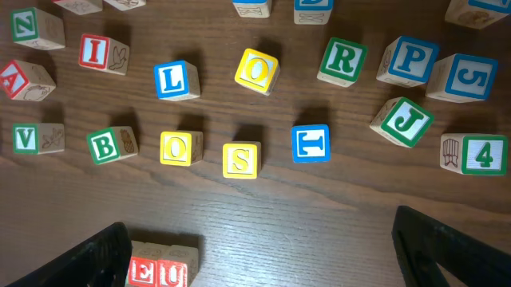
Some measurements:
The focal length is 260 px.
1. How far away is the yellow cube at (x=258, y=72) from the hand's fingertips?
About 15.3 cm straight-line.
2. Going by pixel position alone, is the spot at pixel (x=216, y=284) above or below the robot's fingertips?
In the 2D image, the spot at pixel (x=216, y=284) is below the robot's fingertips.
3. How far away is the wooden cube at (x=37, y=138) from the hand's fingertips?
About 27.0 cm straight-line.
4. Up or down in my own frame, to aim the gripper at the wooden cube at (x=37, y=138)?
It's down in the gripper's frame.
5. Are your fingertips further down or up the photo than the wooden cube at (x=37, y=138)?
In the photo, the fingertips appear further down.
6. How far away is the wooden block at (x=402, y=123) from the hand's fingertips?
About 16.6 cm straight-line.
